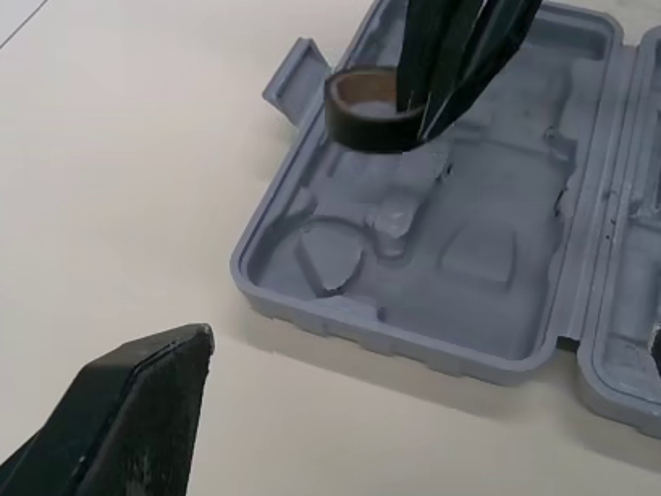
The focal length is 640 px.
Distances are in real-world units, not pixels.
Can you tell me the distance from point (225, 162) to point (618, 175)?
16.9 cm

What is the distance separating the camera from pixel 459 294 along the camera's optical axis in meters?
0.24

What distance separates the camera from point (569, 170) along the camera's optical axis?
0.864 ft

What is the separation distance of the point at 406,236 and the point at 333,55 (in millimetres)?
131

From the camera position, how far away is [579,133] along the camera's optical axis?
10.46 inches

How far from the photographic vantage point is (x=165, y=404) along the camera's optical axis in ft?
0.26

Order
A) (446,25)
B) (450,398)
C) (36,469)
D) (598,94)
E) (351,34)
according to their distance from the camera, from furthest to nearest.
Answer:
(351,34), (598,94), (450,398), (446,25), (36,469)

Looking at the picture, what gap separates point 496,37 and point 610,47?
13.9 cm

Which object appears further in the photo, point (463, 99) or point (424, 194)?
point (424, 194)

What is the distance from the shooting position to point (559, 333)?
21.3 centimetres

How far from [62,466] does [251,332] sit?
0.18 metres

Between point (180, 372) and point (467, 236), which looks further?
point (467, 236)

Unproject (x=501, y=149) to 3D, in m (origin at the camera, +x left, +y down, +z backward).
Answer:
(-0.076, -0.043, -0.277)

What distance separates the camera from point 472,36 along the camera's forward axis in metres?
0.19

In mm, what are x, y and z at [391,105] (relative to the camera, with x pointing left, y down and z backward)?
(-20, -46, -207)

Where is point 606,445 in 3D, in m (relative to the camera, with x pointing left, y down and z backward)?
(-0.094, 0.067, -0.206)

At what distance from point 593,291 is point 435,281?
58 mm

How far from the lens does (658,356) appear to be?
0.317 feet

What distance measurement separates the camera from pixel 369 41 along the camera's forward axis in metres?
0.31

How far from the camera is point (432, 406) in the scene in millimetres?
220

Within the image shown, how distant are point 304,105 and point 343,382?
12.1 cm

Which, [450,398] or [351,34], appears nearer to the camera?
[450,398]

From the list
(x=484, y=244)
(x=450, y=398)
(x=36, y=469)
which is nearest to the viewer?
(x=36, y=469)
